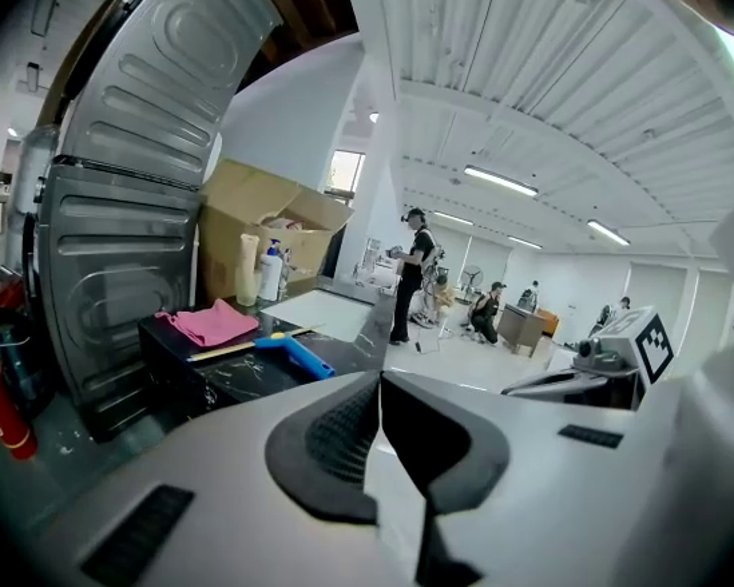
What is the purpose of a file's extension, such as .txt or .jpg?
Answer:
A file's extension indicates the type of the file, which helps the computer choose a program to open it.
How far do you reckon point x=329, y=296 is from the squeegee at x=298, y=357? Measure in cm. No need to be exact.
Answer:
about 56 cm
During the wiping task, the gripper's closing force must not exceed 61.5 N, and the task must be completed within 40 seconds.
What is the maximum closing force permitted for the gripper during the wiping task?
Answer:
The maximum permitted closing force is 61.5 N.
how far point x=290, y=324 from point x=403, y=363
Measure in cm. No need to be exact.
Answer:
about 181 cm
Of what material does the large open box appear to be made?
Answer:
Brown cardboard
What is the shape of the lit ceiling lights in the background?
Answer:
The lit ceiling lights are long and narrow, like straight bars.
Which is farther from the spot the photo was taken from, the squeegee at x=298, y=357 or point x=329, y=296?
Answer:
point x=329, y=296
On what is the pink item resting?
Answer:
The pink item is resting on the dark, marble-patterned tabletop.
